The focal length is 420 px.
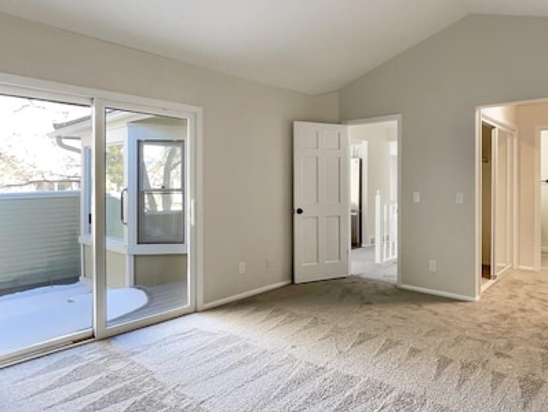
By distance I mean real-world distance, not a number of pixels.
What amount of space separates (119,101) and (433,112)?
3.26 meters

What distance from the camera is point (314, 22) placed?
397 centimetres

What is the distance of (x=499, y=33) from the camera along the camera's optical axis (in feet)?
13.7

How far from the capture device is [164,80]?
13.3ft

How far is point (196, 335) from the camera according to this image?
3.53 meters

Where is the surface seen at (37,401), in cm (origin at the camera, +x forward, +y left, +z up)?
(251, 137, -115)

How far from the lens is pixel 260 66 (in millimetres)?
4567

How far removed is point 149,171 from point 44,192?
108 cm

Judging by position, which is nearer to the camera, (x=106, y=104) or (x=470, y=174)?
(x=106, y=104)

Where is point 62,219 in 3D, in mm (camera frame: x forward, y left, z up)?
(3654, 1733, -129)

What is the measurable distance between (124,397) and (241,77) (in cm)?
344

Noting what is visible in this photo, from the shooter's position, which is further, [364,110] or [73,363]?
[364,110]

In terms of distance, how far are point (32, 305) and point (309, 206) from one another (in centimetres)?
316

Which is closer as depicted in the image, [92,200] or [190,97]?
[92,200]

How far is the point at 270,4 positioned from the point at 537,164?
4753 millimetres

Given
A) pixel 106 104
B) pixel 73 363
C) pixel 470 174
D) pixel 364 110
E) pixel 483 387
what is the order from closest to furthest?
pixel 483 387, pixel 73 363, pixel 106 104, pixel 470 174, pixel 364 110

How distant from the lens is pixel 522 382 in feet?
7.97

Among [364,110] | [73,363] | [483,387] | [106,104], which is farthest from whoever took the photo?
[364,110]

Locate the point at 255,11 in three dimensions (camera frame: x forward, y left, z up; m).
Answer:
(3.59, 0.13, 1.58)

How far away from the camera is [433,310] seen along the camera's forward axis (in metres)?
4.01

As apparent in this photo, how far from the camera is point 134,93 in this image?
12.5 ft

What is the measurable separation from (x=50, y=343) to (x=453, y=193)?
13.4 ft

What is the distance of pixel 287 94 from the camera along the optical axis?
5343mm
